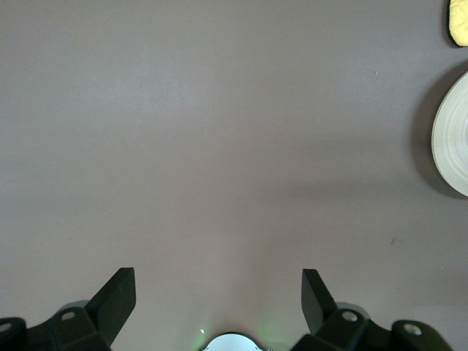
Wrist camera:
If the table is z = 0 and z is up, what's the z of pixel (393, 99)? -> 0.0 centimeters
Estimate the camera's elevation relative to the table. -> 61.7 centimeters
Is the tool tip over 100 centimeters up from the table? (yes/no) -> No
